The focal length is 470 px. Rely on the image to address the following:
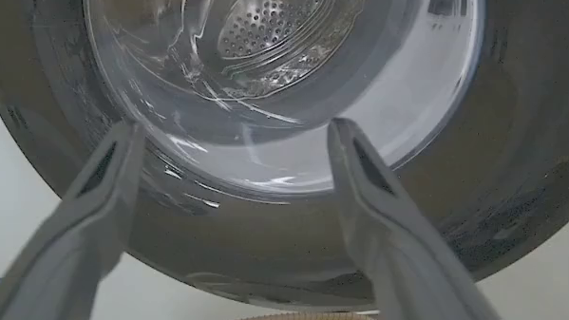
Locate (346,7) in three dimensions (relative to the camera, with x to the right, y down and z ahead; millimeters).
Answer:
(64, -159, 480)

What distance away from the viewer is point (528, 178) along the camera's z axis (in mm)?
345

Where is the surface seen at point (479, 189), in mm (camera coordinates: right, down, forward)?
(148, 22, 373)

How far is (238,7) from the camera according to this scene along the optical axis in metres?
0.464

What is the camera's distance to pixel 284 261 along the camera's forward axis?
0.433 metres

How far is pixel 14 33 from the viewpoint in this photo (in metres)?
0.362

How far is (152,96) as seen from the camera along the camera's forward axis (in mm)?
468

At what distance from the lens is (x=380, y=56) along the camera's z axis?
1.625 feet

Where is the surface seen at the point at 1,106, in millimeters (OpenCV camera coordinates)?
(-251, -46, 391)

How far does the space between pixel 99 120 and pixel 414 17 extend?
32.9 centimetres

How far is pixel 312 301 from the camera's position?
42.6cm

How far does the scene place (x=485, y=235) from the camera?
1.221 ft

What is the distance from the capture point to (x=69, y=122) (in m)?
0.419

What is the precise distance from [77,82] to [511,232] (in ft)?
1.241

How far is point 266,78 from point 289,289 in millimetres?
219
